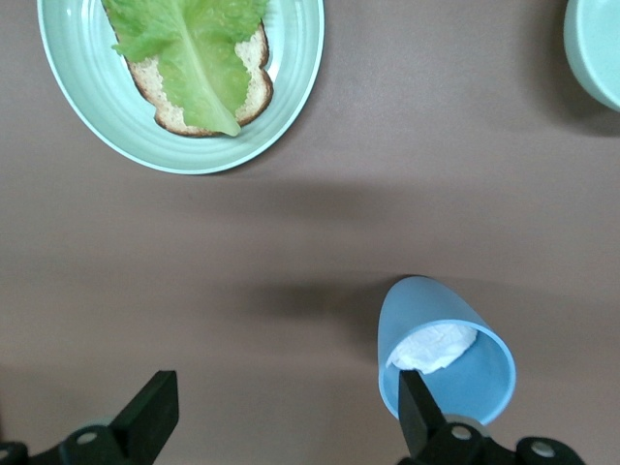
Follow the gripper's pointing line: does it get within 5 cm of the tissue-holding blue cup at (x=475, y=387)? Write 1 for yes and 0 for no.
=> 0
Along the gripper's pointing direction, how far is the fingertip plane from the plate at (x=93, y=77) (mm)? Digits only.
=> 130
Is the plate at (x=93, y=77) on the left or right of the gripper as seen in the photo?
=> left
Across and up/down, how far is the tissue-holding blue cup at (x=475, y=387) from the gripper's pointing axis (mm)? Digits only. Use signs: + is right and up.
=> [120, -48]
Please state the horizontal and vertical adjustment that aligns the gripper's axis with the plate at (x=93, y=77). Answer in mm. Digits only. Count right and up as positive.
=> [-155, 171]
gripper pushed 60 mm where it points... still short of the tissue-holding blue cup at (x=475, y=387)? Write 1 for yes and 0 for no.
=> 1
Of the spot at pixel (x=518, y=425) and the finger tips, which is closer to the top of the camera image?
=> the finger tips
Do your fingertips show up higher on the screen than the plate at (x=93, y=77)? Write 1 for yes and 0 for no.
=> 0
